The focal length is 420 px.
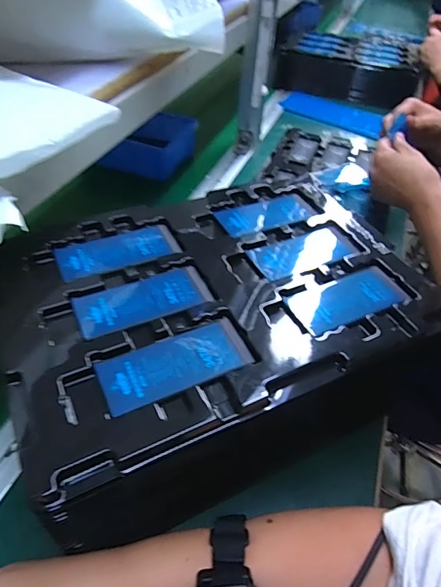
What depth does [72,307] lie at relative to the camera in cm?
31.0

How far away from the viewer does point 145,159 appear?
69.0cm

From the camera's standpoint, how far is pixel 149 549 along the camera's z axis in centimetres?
28.0

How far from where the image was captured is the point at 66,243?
1.167ft

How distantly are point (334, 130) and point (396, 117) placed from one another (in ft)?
0.843

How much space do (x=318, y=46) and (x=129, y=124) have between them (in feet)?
2.717

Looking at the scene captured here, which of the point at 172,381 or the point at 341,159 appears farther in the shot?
the point at 341,159

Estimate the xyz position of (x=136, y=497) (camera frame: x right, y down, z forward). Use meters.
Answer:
(-0.066, 0.161, 0.328)

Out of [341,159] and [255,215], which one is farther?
[341,159]

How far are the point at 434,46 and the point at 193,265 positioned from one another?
1.167 meters

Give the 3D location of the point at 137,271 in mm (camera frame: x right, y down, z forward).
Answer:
(-67, -18, 337)

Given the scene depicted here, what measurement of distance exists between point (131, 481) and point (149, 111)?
0.381 metres

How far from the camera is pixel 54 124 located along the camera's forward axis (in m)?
0.292

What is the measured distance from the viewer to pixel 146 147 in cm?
68.0

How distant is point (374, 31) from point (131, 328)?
1660 mm

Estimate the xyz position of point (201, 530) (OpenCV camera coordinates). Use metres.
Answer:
(-0.013, 0.166, 0.292)

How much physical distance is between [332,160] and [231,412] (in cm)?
66.7

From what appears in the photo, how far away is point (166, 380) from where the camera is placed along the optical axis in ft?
0.888

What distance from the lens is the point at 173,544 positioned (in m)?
0.283

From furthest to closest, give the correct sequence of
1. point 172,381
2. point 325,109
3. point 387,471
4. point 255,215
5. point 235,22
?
point 387,471, point 325,109, point 235,22, point 255,215, point 172,381

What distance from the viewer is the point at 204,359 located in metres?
0.284

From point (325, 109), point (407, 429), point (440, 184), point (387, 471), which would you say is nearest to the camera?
point (440, 184)

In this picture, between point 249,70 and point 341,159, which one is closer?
point 249,70
